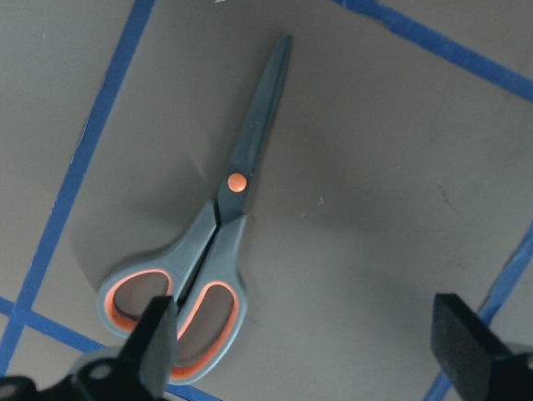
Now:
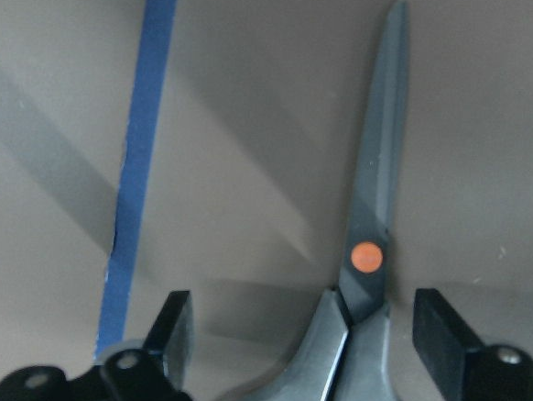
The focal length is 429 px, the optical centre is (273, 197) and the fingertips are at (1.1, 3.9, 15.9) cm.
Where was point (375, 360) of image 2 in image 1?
[229, 247]
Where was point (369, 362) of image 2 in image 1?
[225, 248]
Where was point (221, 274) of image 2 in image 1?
[146, 174]
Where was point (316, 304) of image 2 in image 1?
[201, 206]
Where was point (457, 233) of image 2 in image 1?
[296, 182]
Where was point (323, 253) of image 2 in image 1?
[213, 176]
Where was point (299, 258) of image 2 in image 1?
[196, 174]
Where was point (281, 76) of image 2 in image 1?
[210, 60]
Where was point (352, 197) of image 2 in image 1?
[236, 144]
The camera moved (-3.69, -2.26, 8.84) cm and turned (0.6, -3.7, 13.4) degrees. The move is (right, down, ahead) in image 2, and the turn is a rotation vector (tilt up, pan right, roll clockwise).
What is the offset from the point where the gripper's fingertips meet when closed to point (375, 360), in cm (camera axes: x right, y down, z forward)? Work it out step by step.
Same point in image 1: (229, 247)
Lens distortion: small
Corrected for the turn = (229, 247) rotated by (-0.6, 3.7, -13.4) degrees = (270, 257)
Parallax in x = 270 − 375 = -105 px
Pixels from centre = 270 − 273 = -3 px
Depth = (focal length × move right − pixels from centre × move ahead) ÷ parallax = (429 × (-3.69) − (-3) × 8.84) ÷ (-105) = (-1583.01 − (-26.52)) ÷ (-105) = -1556.49 ÷ (-105) = 14.8 cm
Right of the camera = (x − centre x) × depth ÷ focal length = (375 − 273) × 14.8 ÷ 429 = 3.5 cm
Down from the camera = (y − centre y) × depth ÷ focal length = (360 − 197) × 14.8 ÷ 429 = 5.6 cm
From the fingertips = (right, down, depth) − fingertips = (3.5, 5.6, 14.8) − (1.1, 3.9, 15.9) = (2.4, 1.7, -1.1) cm
Between the fingers? maybe
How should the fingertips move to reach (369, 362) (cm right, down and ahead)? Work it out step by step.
Same point in image 1: (225, 248)
Lens distortion: small
Corrected for the turn = (225, 248) rotated by (-0.6, 3.7, -13.4) degrees = (266, 259)
Parallax in x = 266 − 369 = -103 px
Pixels from centre = 266 − 273 = -7 px
Depth = (focal length × move right − pixels from centre × move ahead) ÷ parallax = (429 × (-3.69) − (-7) × 8.84) ÷ (-103) = (-1583.01 − (-61.88)) ÷ (-103) = -1521.13 ÷ (-103) = 14.8 cm
Right of the camera = (x − centre x) × depth ÷ focal length = (369 − 273) × 14.8 ÷ 429 = 3.3 cm
Down from the camera = (y − centre y) × depth ÷ focal length = (362 − 197) × 14.8 ÷ 429 = 5.7 cm
From the fingertips = (right, down, depth) − fingertips = (3.3, 5.7, 14.8) − (1.1, 3.9, 15.9) = (2.2, 1.8, -1.1) cm
Between the fingers? maybe
